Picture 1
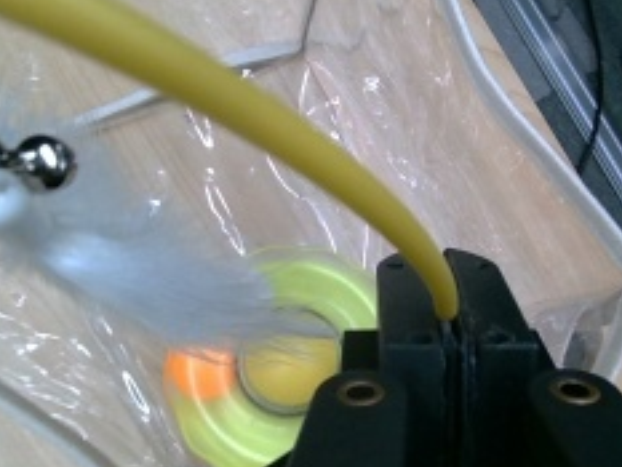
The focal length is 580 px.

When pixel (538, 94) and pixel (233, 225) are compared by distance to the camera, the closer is pixel (233, 225).
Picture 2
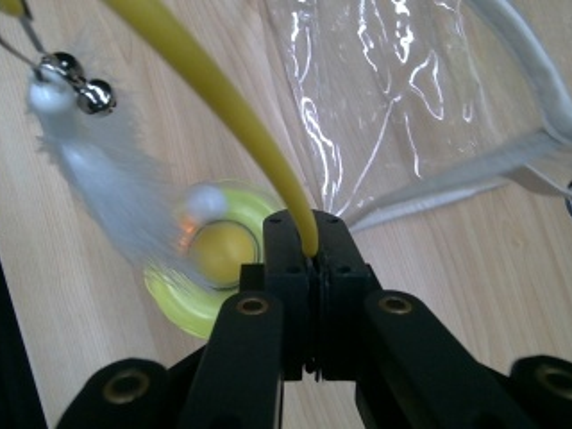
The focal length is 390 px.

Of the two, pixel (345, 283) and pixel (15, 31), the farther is pixel (15, 31).
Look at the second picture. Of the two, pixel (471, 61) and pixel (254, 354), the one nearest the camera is pixel (254, 354).
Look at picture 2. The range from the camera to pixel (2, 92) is 28.0 cm.
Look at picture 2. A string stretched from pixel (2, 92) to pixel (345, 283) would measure 31.7 cm.
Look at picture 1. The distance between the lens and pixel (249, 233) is 38.4 cm.
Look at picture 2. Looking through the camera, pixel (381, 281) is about 33.8 cm away.
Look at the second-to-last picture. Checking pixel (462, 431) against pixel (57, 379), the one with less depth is pixel (462, 431).
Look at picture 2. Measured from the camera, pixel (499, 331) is 36.1 cm away.
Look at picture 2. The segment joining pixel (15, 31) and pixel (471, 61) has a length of 40.3 cm.
